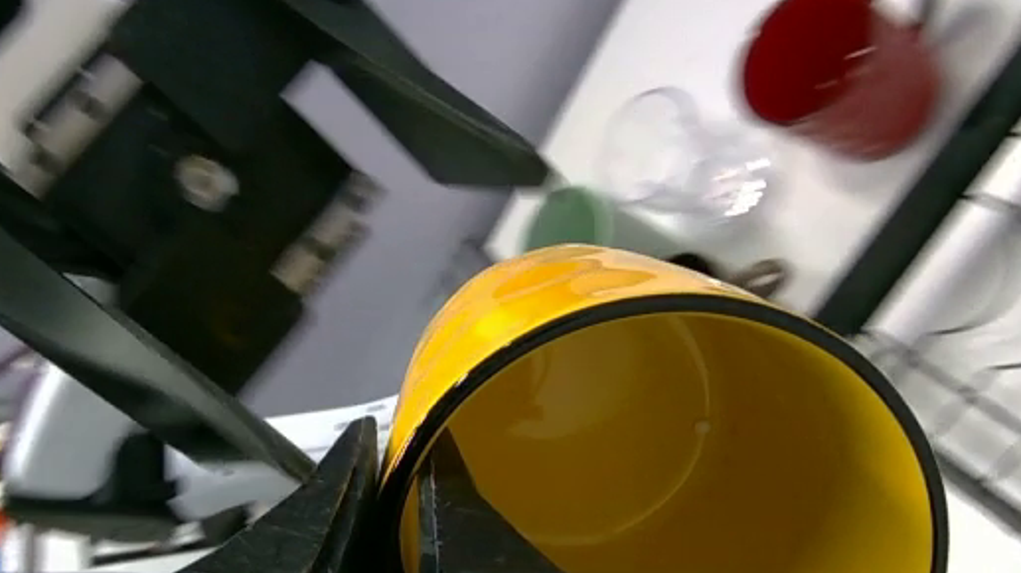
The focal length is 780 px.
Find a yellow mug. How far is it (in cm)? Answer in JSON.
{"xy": [656, 421], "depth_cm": 18.4}
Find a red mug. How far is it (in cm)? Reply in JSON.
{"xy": [844, 95], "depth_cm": 42.7}
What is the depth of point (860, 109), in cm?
44.0
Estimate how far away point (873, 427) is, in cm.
12.6
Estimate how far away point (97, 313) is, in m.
0.195
